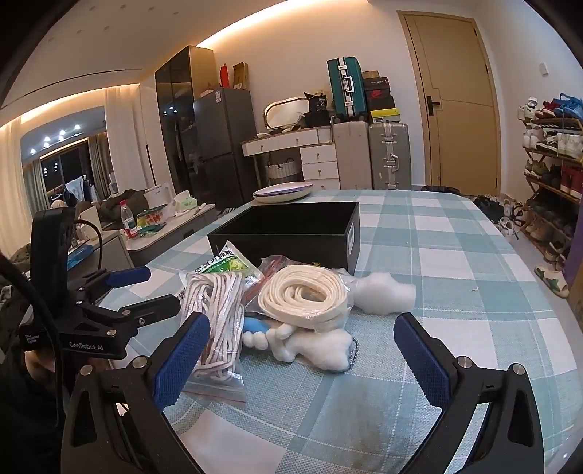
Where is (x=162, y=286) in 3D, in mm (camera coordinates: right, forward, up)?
(-227, 309, -55)

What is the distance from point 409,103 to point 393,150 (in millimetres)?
726

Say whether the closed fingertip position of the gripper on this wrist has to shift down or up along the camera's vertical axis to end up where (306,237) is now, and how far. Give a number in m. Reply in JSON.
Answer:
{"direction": "up", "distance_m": 0.052}

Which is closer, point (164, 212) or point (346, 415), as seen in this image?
point (346, 415)

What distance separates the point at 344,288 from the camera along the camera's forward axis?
0.588 feet

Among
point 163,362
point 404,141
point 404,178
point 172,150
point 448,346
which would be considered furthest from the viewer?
point 172,150

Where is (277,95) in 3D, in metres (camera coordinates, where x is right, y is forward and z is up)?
(-0.285, 2.105, 1.812)

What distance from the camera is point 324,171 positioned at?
1966mm

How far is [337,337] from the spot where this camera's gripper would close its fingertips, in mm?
51

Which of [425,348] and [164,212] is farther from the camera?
[164,212]

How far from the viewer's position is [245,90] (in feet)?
6.897

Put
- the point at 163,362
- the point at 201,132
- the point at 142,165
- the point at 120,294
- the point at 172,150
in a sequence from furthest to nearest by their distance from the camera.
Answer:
the point at 142,165 → the point at 172,150 → the point at 201,132 → the point at 120,294 → the point at 163,362

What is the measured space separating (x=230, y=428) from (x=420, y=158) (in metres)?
2.483

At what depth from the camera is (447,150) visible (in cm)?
177.0

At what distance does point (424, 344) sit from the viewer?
0.247 feet

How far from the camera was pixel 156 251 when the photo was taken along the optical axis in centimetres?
86.5

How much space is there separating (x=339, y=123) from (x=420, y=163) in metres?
0.970

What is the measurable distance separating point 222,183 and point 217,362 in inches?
101.17

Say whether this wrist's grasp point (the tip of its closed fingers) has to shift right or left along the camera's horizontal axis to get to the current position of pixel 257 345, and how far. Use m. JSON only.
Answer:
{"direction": "left", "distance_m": 0.037}

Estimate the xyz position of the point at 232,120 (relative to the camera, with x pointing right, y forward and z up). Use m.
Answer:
(-0.762, 2.039, 1.430)

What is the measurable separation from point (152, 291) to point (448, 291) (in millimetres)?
417

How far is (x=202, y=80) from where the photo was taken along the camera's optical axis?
194.7 cm

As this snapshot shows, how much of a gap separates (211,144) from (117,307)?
2.442 m

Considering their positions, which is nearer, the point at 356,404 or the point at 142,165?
the point at 356,404

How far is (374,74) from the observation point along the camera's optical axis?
1.502 metres

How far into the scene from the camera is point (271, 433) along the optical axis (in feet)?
0.378

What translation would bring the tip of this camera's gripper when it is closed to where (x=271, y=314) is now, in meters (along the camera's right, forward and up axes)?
(-0.026, 0.049, -0.014)
